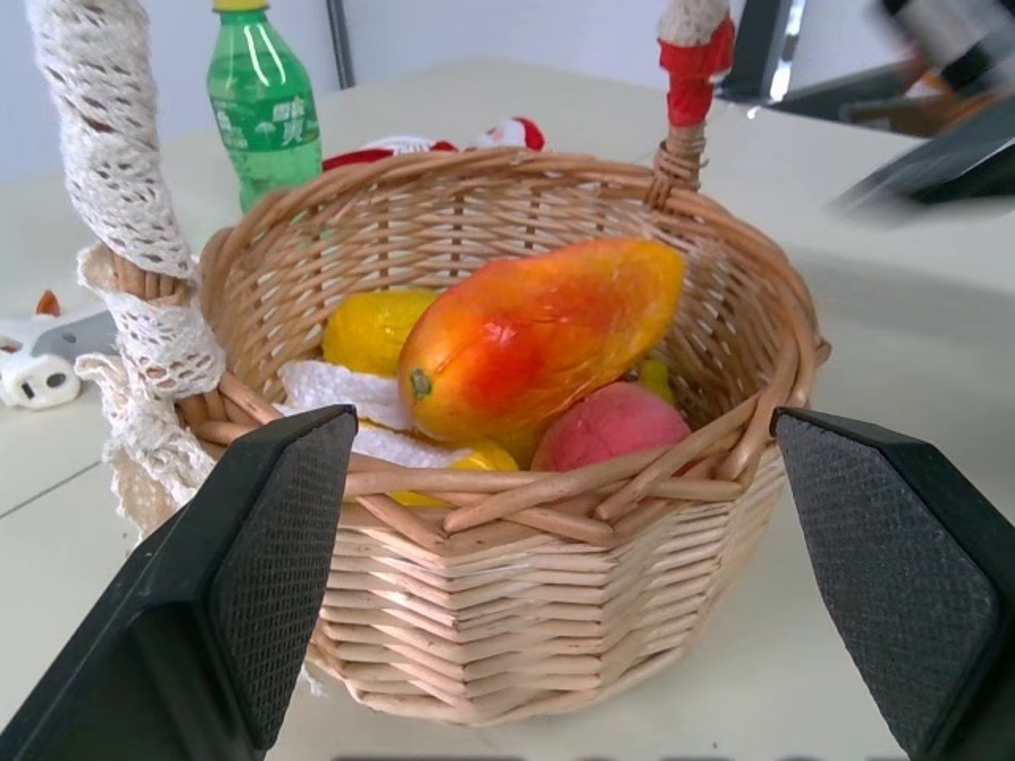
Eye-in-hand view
Horizontal position check: is the lemon right or left of the red-orange-yellow mango in the image?
Answer:
left
Is the red-orange-yellow mango too wide for a parallel gripper with a 100 mm stroke? Answer yes or no.
Answer:
no
